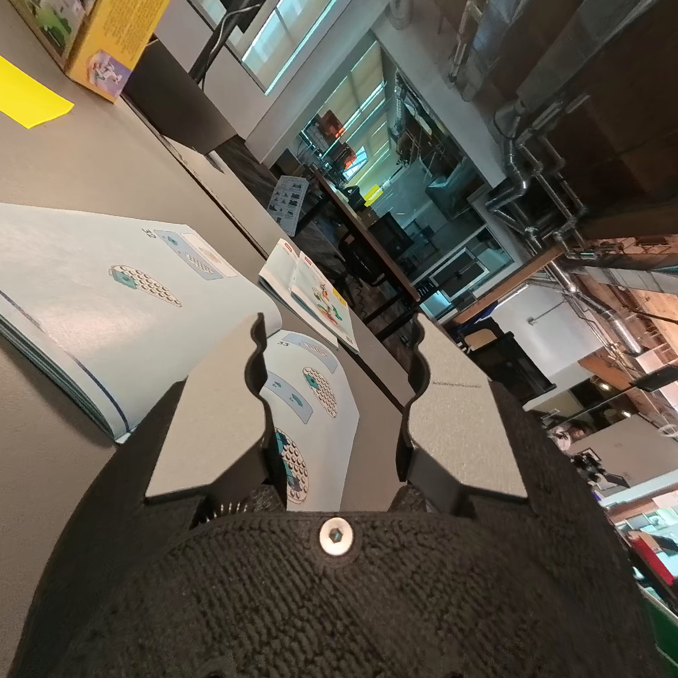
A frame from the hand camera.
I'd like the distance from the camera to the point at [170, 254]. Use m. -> About 0.210 meters.
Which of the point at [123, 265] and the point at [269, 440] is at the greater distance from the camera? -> The point at [123, 265] is farther.
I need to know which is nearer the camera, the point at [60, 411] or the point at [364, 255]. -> Looks like the point at [60, 411].
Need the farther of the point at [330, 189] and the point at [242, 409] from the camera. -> That would be the point at [330, 189].
